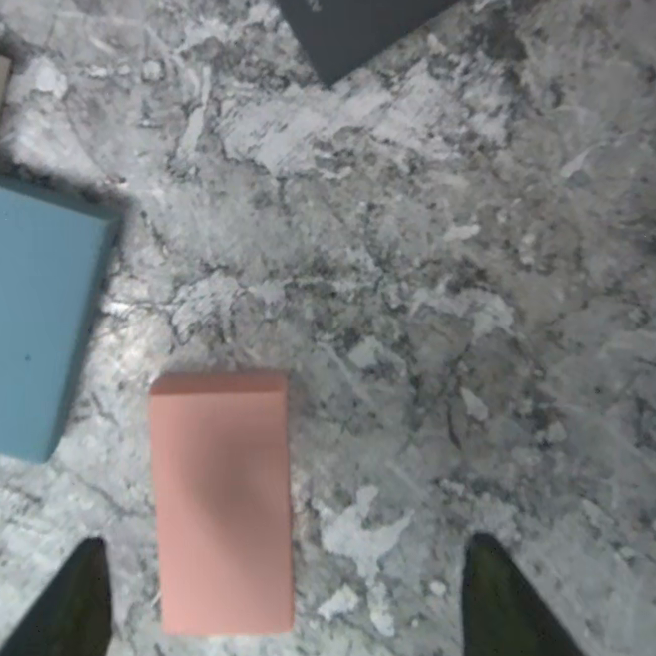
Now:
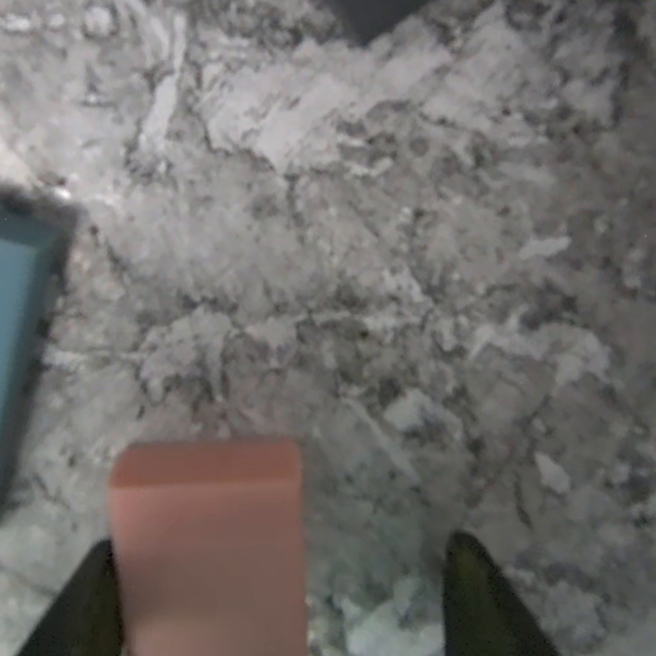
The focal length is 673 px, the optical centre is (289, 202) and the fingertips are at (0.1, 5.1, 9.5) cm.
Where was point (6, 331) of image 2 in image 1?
[83, 280]
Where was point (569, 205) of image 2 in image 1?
[478, 201]
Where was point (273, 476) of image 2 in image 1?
[266, 390]
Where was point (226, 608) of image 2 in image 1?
[229, 491]
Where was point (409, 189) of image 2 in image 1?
[364, 188]
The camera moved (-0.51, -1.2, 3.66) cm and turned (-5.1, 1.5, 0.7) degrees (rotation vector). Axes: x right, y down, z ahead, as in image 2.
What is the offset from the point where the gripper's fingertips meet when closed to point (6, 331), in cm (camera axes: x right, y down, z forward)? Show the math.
Match in image 1: (83, 280)
Lens distortion: small
Corrected for the turn = (83, 280) rotated by (5.1, -1.5, -0.7) degrees = (66, 223)
Disparity in y = 223 - 331 = -108 px
Pixels from centre = 223 - 202 = 21 px
Depth = (focal length * move down - pixels from centre * move ahead) / disparity = (673 * (-1.2) - 21 * 3.66) / (-108) = (-807.6 - 76.86) / (-108) = -884.46 / (-108) = 8.2 cm
Right of the camera = (x - centre x) * depth / focal length = (6 - 289) * 8.2 / 673 = -3.4 cm
Down from the camera = (y - centre y) * depth / focal length = (331 - 202) * 8.2 / 673 = 1.6 cm
From the fingertips = (right, down, depth) - fingertips = (-3.4, 1.6, 8.2) - (0.1, 5.1, 9.5) = (-3.5, -3.5, -1.3) cm
Would the fingertips close on that exact spot? no
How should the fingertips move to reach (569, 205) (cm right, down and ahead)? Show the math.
Match in image 1: (478, 201)
Lens distortion: small
Corrected for the turn = (478, 201) rotated by (5.1, -1.5, -0.7) degrees = (459, 139)
Disparity in x = 459 - 569 = -110 px
Pixels from centre = 459 - 289 = 170 px
Depth = (focal length * move right - pixels from centre * move ahead) / disparity = (673 * (-0.51) - 170 * 3.66) / (-110) = (-343.23 - 622.2) / (-110) = -965.43 / (-110) = 8.8 cm
Right of the camera = (x - centre x) * depth / focal length = (569 - 289) * 8.8 / 673 = 3.7 cm
Down from the camera = (y - centre y) * depth / focal length = (205 - 202) * 8.8 / 673 = 0.0 cm
From the fingertips = (right, down, depth) - fingertips = (3.7, 0.0, 8.8) - (0.1, 5.1, 9.5) = (3.6, -5.1, -0.7) cm
Would the fingertips close on that exact spot? no
